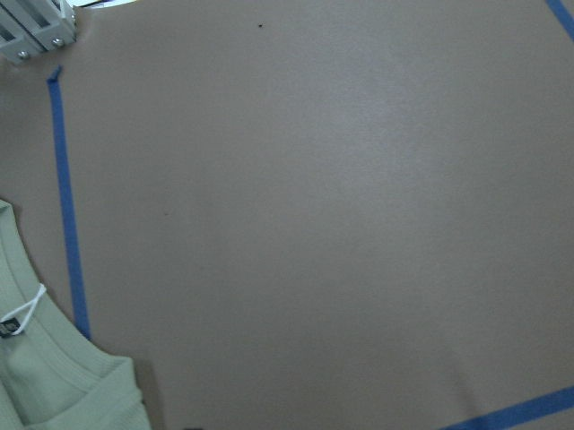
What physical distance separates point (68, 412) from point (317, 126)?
0.255 m

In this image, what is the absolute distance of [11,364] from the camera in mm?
281

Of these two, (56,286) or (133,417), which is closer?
(133,417)

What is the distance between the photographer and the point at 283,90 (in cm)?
32.2

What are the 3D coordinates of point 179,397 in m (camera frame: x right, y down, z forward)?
(-0.067, 0.114, 0.257)

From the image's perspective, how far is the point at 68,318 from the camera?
286 mm

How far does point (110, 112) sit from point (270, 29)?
0.149 metres

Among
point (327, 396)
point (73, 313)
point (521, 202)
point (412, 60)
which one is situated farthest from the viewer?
point (412, 60)

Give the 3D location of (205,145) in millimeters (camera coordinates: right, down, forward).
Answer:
(-63, -52, 316)

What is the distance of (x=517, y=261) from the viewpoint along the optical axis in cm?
25.4

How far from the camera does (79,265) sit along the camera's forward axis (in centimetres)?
29.9

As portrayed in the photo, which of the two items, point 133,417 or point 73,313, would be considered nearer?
point 133,417

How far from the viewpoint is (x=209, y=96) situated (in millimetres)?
331

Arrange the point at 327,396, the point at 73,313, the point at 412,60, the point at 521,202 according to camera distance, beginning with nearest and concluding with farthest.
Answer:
the point at 327,396 < the point at 521,202 < the point at 73,313 < the point at 412,60

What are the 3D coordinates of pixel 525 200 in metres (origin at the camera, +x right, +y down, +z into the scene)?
(0.152, -0.009, 0.266)

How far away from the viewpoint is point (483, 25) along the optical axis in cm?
31.5

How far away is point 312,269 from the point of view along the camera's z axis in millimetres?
272

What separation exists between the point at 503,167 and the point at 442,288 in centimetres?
9.3

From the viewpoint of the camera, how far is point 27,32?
1.126 feet

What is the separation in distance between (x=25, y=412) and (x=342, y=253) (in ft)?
0.757

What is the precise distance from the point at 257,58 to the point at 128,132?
0.392 ft

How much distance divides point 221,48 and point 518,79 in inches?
9.06

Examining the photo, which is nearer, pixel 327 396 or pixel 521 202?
pixel 327 396
